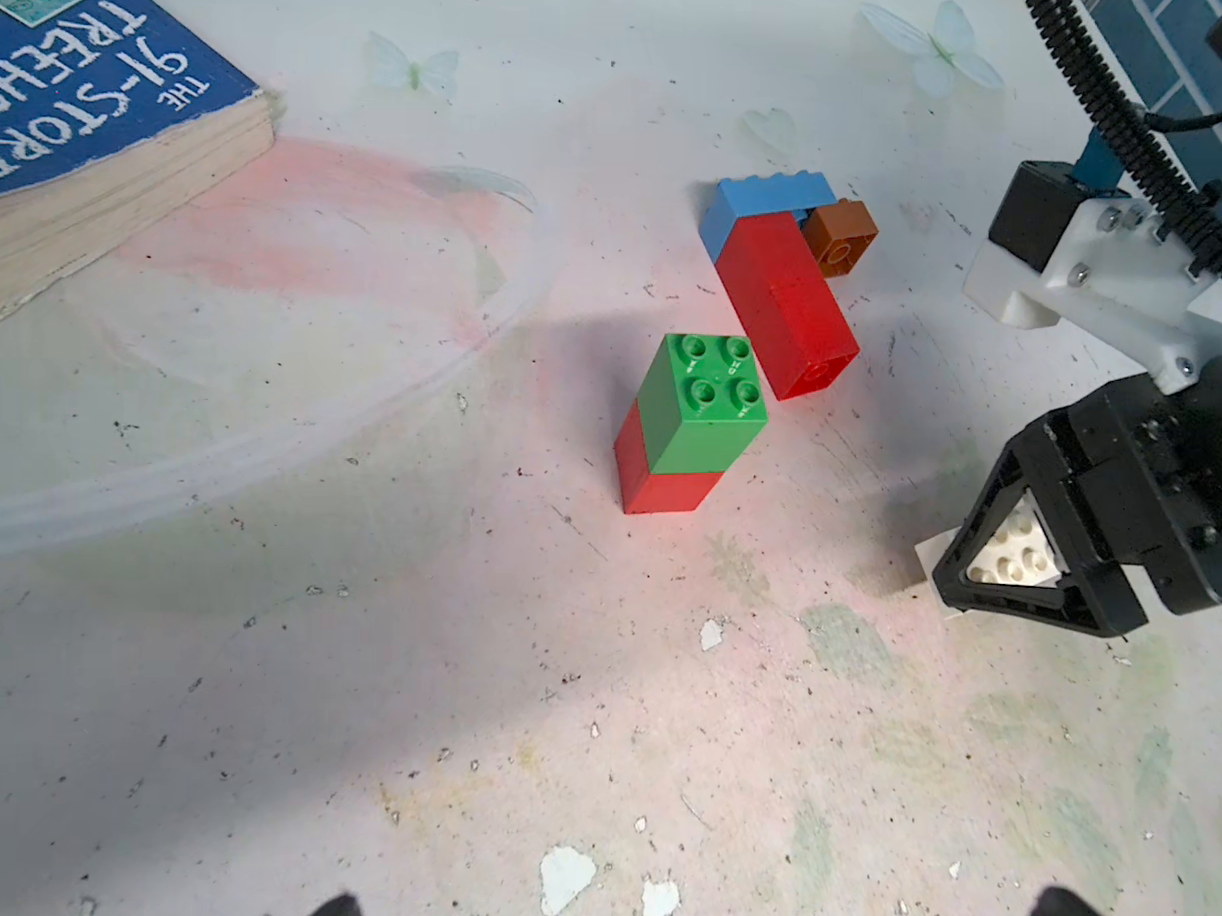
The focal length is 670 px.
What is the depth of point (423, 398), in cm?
27.0
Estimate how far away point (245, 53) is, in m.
0.296
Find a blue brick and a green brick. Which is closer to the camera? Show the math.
Blue brick: pixel (789, 192), depth ≈ 33.3 cm
Green brick: pixel (702, 396), depth ≈ 22.2 cm
Comparison: 22.2 < 33.3
Closer to the camera: green brick
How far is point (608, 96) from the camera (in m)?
0.360
